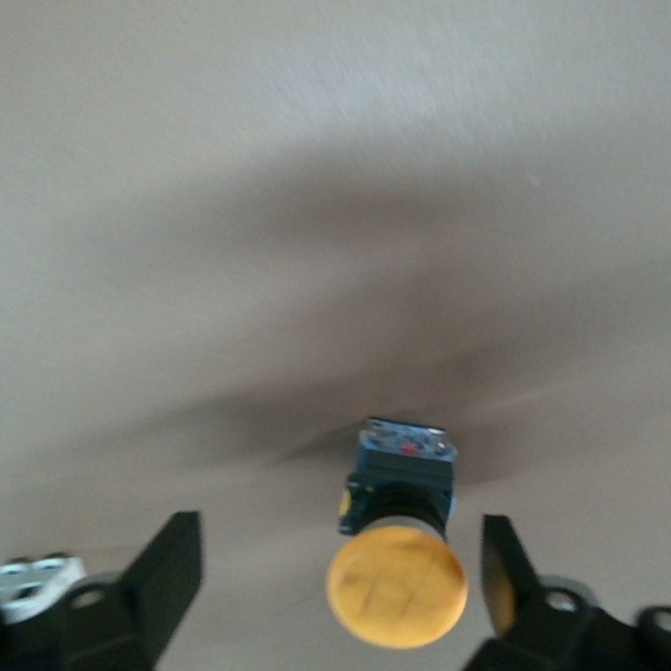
With respect to the fingers, the yellow button near (399, 579) is located on the right.
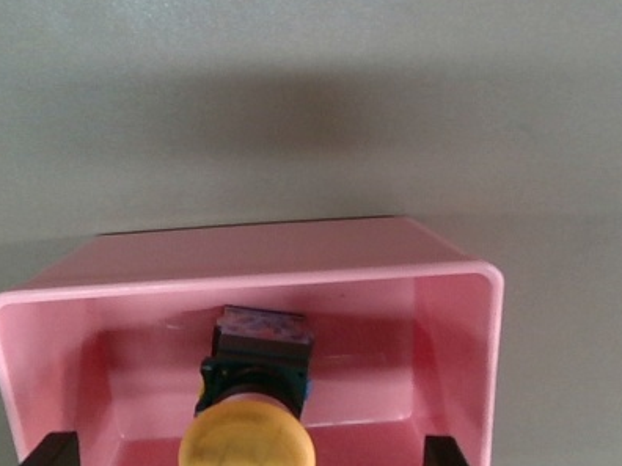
With respect to the fingers, the pink bin near (478, 355) is located on the right.
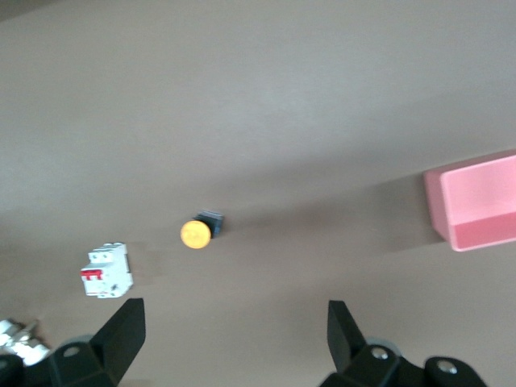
With respect to the fingers, the yellow button near (196, 235) is located on the left.
